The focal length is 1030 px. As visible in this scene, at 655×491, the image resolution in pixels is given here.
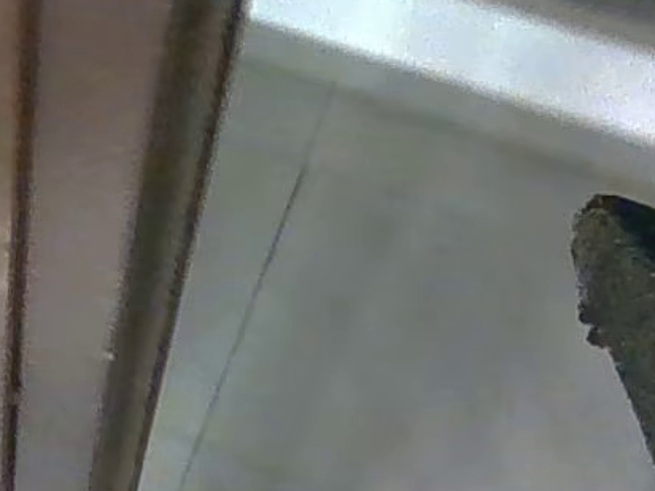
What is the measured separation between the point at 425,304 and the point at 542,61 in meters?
0.485

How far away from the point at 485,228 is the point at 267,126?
0.378m

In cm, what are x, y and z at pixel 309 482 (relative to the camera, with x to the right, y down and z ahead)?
(-2.7, 29.9, 129.9)

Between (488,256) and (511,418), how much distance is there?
0.284m

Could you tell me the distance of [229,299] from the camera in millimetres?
1451

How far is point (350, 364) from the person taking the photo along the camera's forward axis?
56.39 inches

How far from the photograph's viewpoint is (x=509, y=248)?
5.410ft

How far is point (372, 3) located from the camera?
1711 millimetres

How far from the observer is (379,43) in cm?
174.7

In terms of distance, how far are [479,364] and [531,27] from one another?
57.0 cm

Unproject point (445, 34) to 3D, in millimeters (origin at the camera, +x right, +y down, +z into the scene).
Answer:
(181, -342, 1736)

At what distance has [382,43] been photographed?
174.6 cm

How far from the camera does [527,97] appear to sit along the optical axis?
1813 mm

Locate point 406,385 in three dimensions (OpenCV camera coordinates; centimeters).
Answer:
(10.0, 19.2, 143.8)

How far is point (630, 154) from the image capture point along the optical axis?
6.020ft

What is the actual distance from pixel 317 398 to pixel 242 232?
29.3cm

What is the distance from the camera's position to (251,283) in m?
1.477
